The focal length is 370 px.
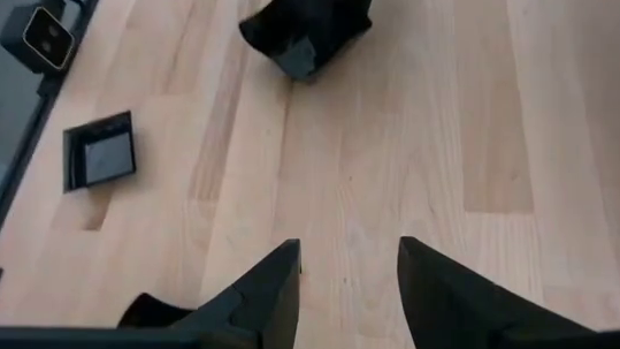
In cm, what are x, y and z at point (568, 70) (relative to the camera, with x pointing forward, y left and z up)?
(30.5, -21.2, 8.4)

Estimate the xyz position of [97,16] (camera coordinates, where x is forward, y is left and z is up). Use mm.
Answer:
(401, 228, 168)

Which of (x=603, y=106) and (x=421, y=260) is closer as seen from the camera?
(x=421, y=260)

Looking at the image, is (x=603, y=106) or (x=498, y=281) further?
(x=603, y=106)

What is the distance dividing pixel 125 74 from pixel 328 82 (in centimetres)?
19.7

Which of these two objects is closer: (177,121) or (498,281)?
(498,281)

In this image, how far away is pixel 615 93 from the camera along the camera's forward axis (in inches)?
11.50

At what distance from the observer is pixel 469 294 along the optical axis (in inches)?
2.72

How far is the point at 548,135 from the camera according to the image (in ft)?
0.93

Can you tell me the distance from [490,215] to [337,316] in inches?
5.09

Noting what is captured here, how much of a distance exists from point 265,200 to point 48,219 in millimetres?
184

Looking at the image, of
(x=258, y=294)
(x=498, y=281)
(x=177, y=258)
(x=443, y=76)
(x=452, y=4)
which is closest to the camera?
(x=258, y=294)

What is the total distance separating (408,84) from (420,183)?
0.09 metres

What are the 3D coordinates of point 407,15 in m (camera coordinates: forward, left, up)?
(0.350, -0.091, 0.147)

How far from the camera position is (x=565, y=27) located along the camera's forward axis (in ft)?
1.06

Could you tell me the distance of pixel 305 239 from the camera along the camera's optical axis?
10.75 inches

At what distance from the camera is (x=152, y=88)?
1.151ft

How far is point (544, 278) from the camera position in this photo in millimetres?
242

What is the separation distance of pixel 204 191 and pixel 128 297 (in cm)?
9.6

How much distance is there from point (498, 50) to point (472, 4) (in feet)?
0.19

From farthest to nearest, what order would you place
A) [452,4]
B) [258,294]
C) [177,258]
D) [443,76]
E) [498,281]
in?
[452,4], [443,76], [177,258], [498,281], [258,294]

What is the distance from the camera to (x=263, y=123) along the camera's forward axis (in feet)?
1.05

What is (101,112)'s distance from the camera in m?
0.35
